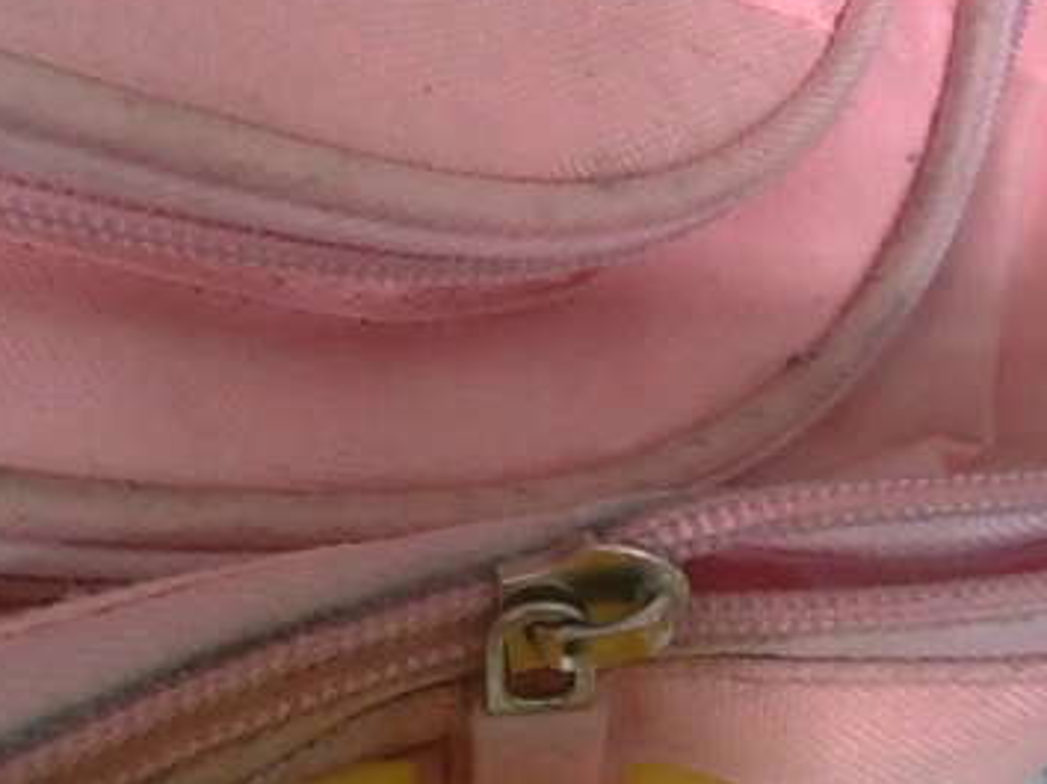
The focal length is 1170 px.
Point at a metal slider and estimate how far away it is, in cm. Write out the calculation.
Location: (584, 616)
Edges: (492, 625), (672, 625)
Size in the image = 672 - 492 = 180 px
Physical size ≈ 1.3 cm
Distance from the camera = focal length * physical size / size in the image = 1170 * 1.3 / 180 = 8.4 cm
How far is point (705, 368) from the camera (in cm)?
11.0
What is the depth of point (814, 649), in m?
0.09
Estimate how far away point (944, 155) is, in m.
0.12
